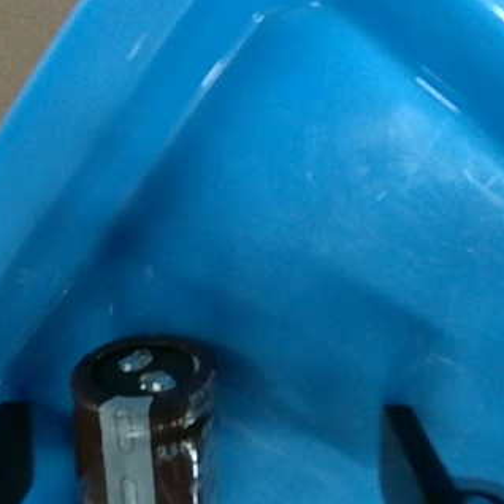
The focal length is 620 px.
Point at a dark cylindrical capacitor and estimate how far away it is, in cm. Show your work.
Position in the image: (141, 390)
Edge pixels: (78, 460), (211, 458)
Apparent span = √((211 − 78)² + (460 − 458)²) = 133 px
Real span ≈ 2.6 cm
Depth = focal length × real span ÷ apparent span = 620 × 2.6 ÷ 133 = 12.1 cm
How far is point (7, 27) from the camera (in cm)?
12.1
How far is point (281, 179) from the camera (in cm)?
12.7
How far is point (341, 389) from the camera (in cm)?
14.2
